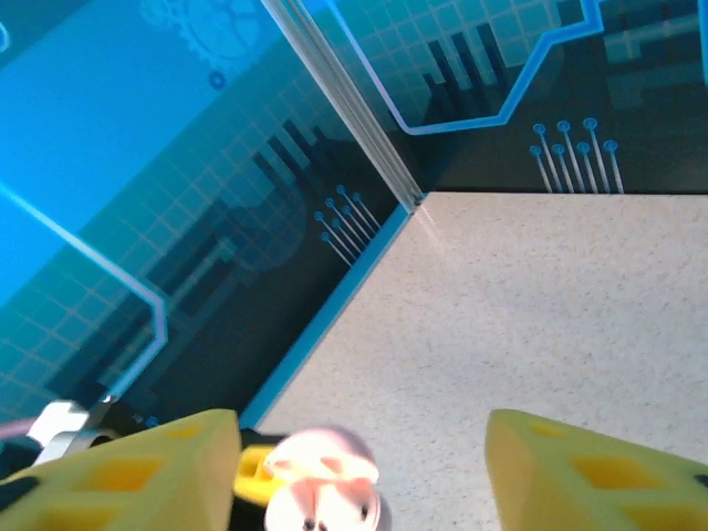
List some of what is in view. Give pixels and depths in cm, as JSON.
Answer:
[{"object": "case", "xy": [324, 495], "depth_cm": 16.1}]

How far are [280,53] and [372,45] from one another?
0.539 ft

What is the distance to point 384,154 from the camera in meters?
0.901

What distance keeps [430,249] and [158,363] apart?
507 mm

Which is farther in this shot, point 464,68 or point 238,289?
point 238,289

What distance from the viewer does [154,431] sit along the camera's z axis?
79 mm

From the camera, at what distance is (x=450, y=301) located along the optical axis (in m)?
0.688

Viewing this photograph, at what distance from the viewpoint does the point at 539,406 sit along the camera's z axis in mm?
502

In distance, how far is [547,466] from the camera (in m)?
0.066

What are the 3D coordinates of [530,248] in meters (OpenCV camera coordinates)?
(0.270, -0.033, 0.667)

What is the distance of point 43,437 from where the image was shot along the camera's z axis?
18.4cm

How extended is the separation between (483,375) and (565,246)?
0.760ft

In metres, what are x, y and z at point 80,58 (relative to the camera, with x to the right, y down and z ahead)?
(-0.373, -0.287, 0.581)

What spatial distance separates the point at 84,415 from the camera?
188 millimetres

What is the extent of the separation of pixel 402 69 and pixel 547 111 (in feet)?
0.806

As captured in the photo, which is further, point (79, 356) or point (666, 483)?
point (79, 356)

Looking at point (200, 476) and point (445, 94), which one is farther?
point (445, 94)

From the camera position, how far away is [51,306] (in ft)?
1.976
